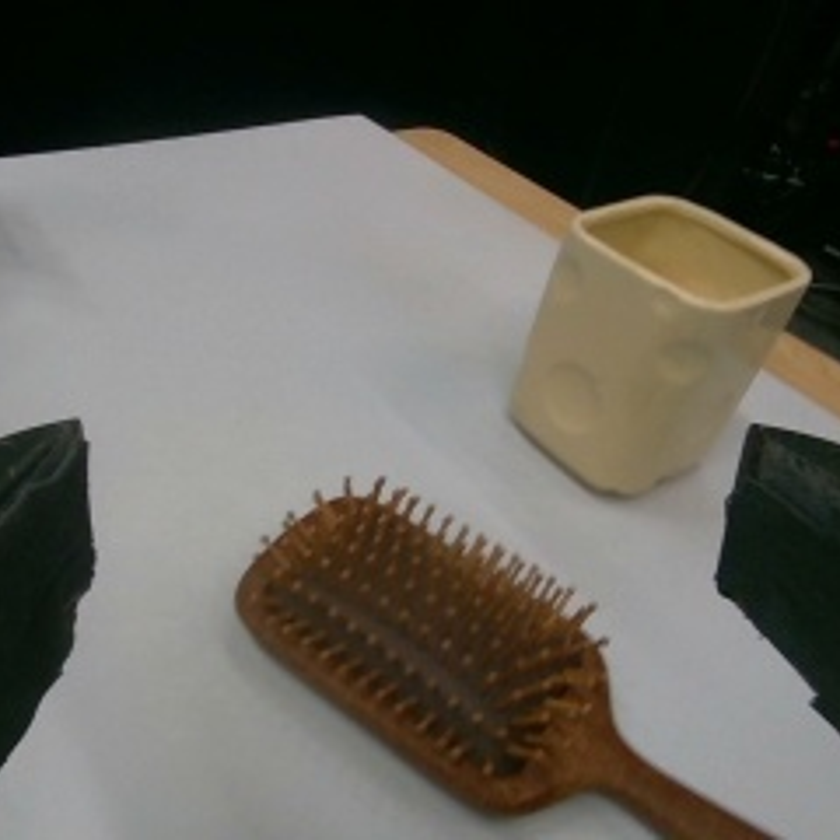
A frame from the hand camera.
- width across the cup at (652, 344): 10 centimeters.
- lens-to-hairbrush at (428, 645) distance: 25 centimeters.
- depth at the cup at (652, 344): 30 centimeters.
